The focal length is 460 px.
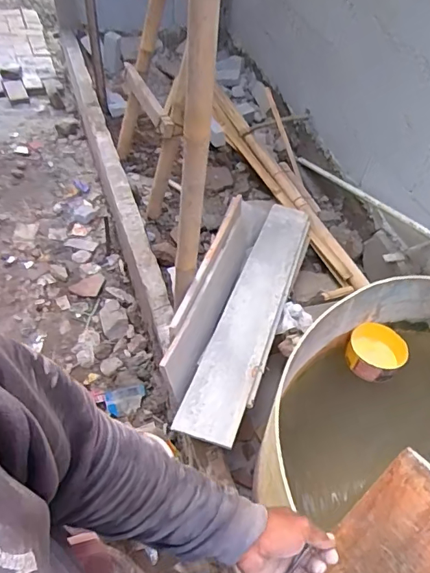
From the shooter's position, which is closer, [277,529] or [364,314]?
[277,529]

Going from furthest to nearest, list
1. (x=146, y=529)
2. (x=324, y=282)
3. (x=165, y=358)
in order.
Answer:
1. (x=324, y=282)
2. (x=165, y=358)
3. (x=146, y=529)

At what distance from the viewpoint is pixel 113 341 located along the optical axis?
1.79 m

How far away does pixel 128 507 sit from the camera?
469 millimetres

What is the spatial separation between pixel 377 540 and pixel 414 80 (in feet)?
5.57

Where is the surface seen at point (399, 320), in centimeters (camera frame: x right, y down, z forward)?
(60.6, 11.6, 148.2)

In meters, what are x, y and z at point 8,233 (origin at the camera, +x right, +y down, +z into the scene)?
(-0.922, -0.226, 2.160)

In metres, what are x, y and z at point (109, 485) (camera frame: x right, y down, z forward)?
(-0.102, 0.197, 0.448)

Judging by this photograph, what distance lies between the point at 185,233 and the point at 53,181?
1.30 m

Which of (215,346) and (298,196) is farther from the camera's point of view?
(298,196)

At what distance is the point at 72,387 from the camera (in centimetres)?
39.3

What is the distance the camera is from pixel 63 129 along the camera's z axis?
8.662ft

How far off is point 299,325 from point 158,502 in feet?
3.64

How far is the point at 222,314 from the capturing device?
1.50 meters

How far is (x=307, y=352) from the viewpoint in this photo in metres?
1.27

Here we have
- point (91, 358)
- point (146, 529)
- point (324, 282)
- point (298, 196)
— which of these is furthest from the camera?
point (298, 196)

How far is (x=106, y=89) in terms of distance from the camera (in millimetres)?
2594

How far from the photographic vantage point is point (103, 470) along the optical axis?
1.459ft

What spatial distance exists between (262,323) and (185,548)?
1.01m

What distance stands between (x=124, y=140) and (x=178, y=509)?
2133mm

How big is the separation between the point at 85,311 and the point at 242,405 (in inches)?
35.96

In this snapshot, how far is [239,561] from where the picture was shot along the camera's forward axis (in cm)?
52.2

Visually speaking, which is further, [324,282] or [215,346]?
[324,282]
